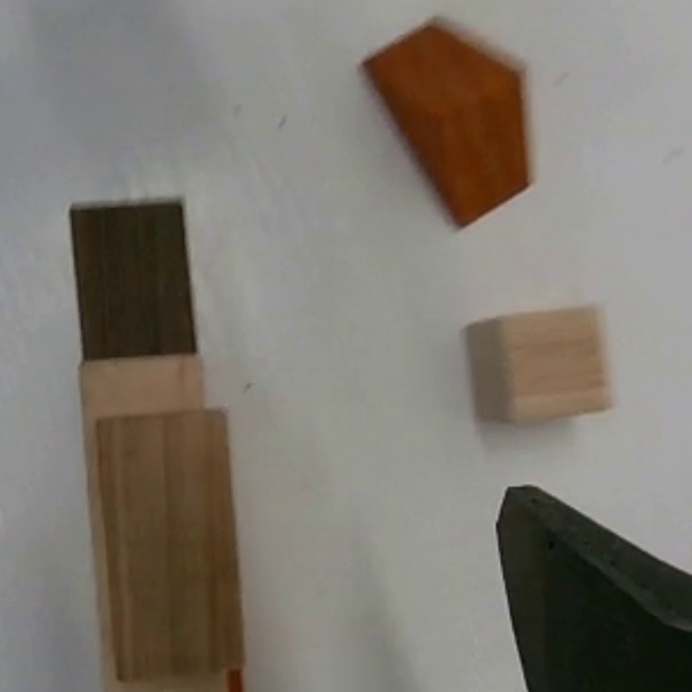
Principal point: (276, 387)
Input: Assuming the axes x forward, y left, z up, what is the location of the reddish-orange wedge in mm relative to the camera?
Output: [245, -48, 74]
